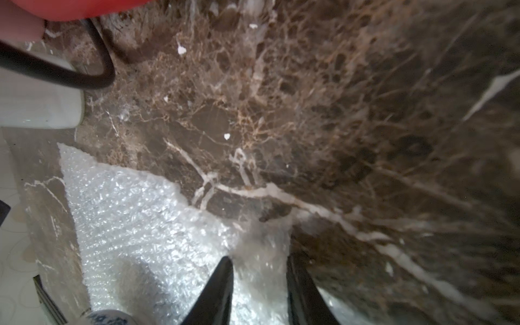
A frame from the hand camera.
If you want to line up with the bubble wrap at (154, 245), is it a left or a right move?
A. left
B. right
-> A. left
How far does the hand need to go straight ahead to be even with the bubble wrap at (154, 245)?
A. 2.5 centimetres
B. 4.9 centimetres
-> B. 4.9 centimetres
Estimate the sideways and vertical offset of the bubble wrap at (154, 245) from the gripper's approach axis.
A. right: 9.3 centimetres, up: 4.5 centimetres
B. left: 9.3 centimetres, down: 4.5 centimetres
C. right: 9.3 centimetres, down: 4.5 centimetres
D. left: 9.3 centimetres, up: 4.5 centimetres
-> B. left: 9.3 centimetres, down: 4.5 centimetres
